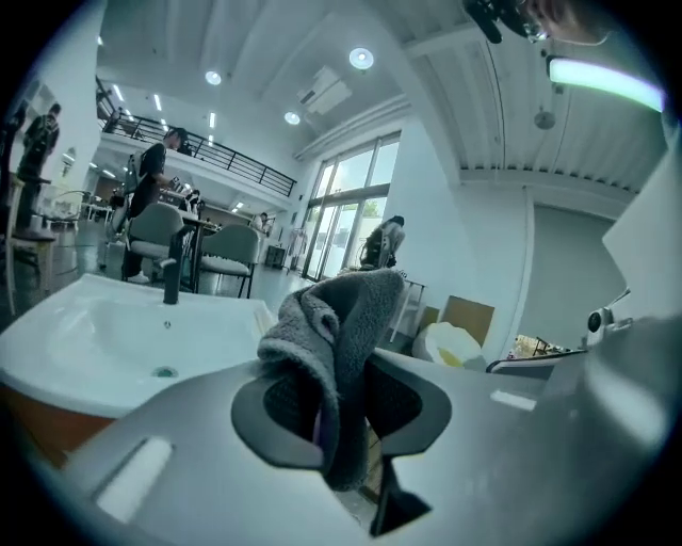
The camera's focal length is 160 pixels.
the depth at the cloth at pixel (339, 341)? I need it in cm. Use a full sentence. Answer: Along the camera's viewing axis, the cloth at pixel (339, 341) is 9 cm out.
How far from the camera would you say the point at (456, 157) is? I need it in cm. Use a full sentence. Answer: Seen from the camera, the point at (456, 157) lies at a depth of 166 cm.
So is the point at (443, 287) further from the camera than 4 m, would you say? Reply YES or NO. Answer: NO
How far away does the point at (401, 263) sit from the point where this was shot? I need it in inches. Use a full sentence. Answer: The distance between the lens and the point at (401, 263) is 103 in.
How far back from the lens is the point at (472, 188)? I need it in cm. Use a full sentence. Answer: The estimated depth of the point at (472, 188) from the camera is 192 cm.
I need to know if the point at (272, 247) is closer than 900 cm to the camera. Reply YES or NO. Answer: YES
